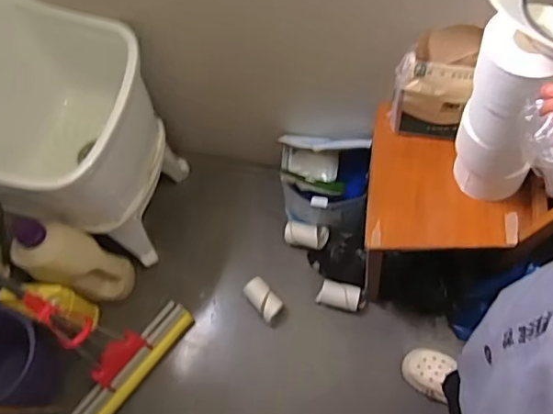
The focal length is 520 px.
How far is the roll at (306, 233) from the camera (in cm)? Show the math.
Opposite edges: (284, 231), (328, 240)
True size ≈ 12.2 cm
Size in pixels = √((328 − 284)² + (240 − 231)²) = 45 px
Depth = focal length × true size / size in pixels = 520 × 12.2 / 45 = 141.0 cm
